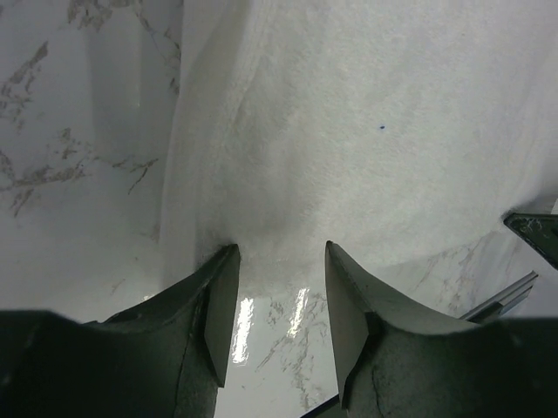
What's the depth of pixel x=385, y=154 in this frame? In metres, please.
About 0.198 metres.

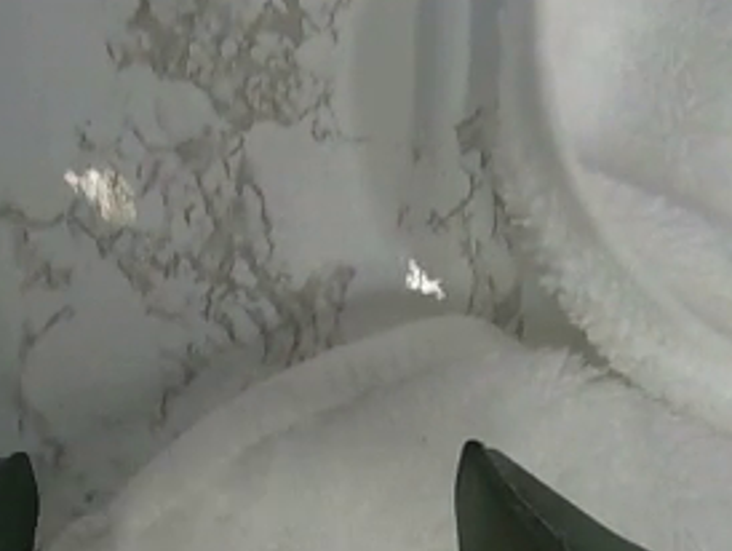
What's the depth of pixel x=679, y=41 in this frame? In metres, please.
About 0.180 metres.

